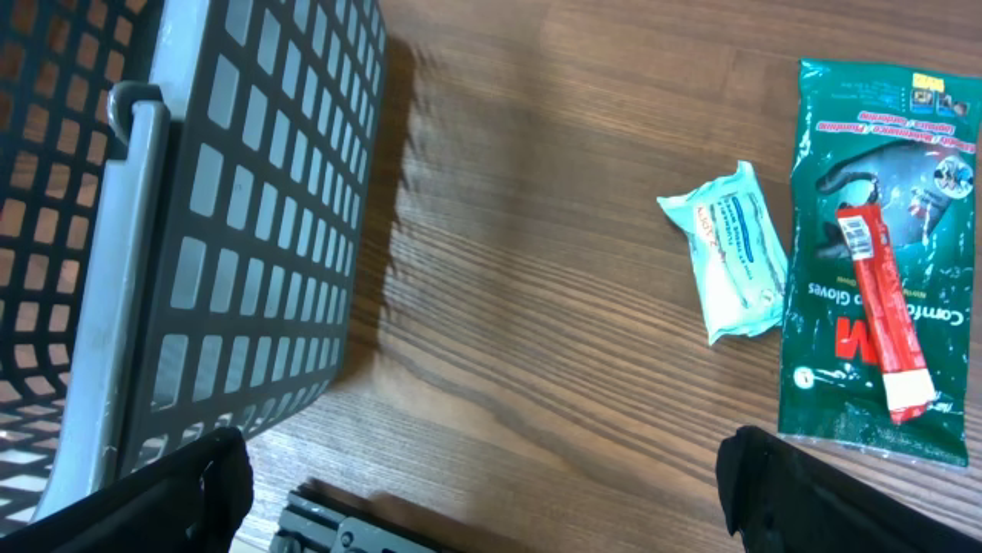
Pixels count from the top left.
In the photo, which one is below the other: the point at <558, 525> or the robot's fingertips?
In the photo, the point at <558, 525> is below the robot's fingertips.
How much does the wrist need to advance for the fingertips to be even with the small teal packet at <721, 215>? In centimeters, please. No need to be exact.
That'd be 27 centimeters.
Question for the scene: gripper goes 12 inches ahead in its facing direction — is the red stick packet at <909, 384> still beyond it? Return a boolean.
false
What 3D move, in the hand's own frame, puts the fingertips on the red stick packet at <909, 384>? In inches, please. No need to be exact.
In the end effector's own frame, reaching the red stick packet at <909, 384> takes a move of 11 inches to the right, 6 inches down and 8 inches forward.
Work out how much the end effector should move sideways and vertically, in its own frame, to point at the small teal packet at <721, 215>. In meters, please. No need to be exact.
Shift 0.17 meters to the right and 0.05 meters down.
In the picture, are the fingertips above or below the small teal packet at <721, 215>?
The fingertips appear below the small teal packet at <721, 215> in the picture.
